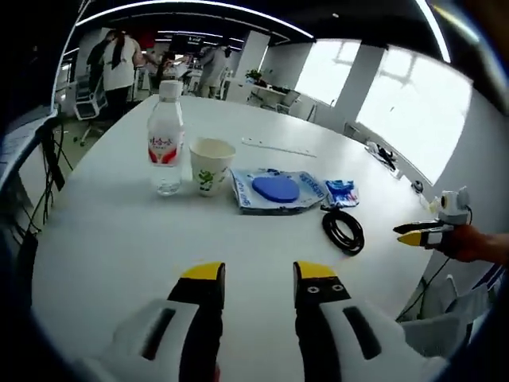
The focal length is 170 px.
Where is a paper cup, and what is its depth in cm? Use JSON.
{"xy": [211, 165], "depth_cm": 23.5}
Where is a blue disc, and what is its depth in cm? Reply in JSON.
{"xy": [277, 190], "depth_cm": 33.4}
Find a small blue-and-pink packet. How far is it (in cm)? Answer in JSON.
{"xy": [342, 191], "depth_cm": 41.9}
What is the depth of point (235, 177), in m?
0.31
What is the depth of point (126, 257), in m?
0.15
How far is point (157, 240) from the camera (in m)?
0.19
